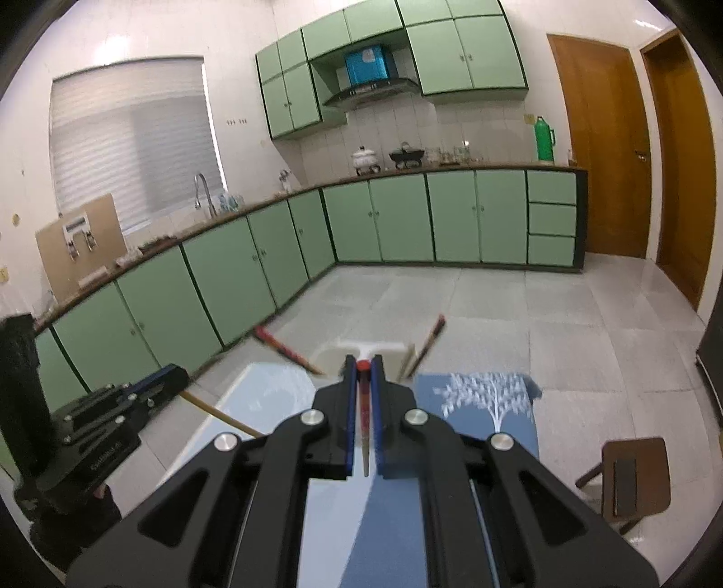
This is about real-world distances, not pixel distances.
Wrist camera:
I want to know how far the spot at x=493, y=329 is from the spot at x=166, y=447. Best guess: 5.9 feet.
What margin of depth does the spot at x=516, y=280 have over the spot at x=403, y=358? About 4.5 feet further away.
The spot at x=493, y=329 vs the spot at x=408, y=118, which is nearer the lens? The spot at x=493, y=329 is the nearer one.
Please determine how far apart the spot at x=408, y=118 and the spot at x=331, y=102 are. About 2.3 feet, straight-line.
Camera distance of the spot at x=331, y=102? Roughly 6.3 feet.
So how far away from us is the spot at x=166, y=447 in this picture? Around 3.1 feet.
